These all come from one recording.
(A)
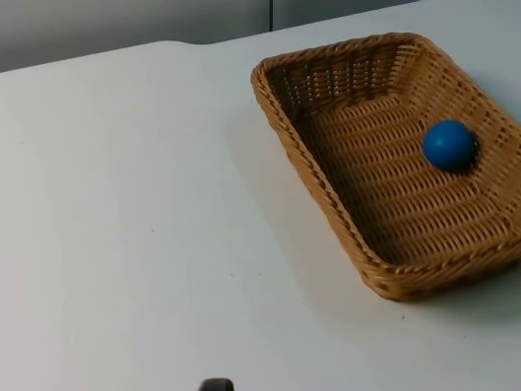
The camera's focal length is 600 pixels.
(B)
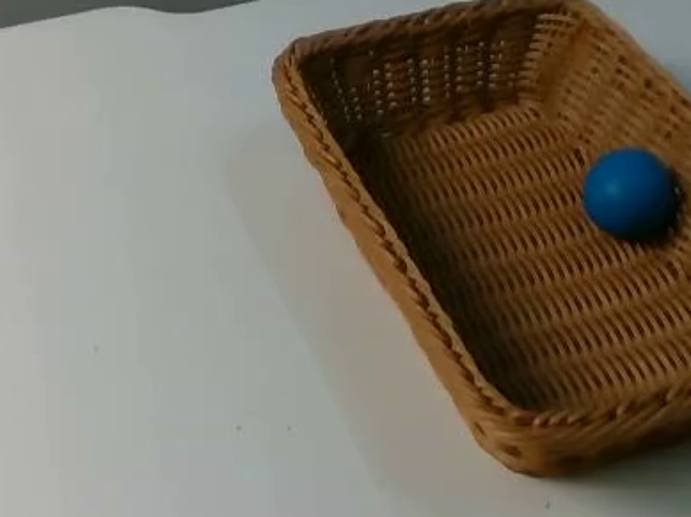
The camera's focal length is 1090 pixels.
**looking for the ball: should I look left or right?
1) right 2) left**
1

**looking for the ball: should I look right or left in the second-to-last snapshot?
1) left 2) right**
2

